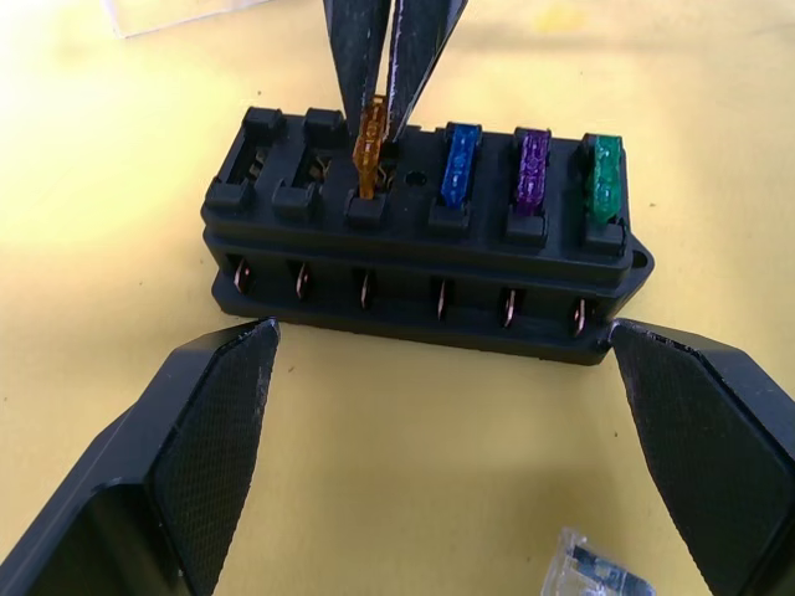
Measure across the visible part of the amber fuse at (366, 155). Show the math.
Physical span ~ 2.3 cm
Edge pixels: (360, 198), (377, 93)
Apparent span = sqrt((377 - 360)**2 + (198 - 93)**2) = 106 px
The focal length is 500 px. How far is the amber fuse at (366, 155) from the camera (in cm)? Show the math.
Distance from the camera = focal length * physical span / apparent span = 500 * 2.3 / 106 = 10.8 cm
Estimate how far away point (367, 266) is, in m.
0.108
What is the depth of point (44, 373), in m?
0.119
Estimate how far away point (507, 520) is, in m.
0.098
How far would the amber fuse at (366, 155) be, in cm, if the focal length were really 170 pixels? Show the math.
Distance from the camera = focal length * physical span / apparent span = 170 * 2.3 / 106 = 3.7 cm
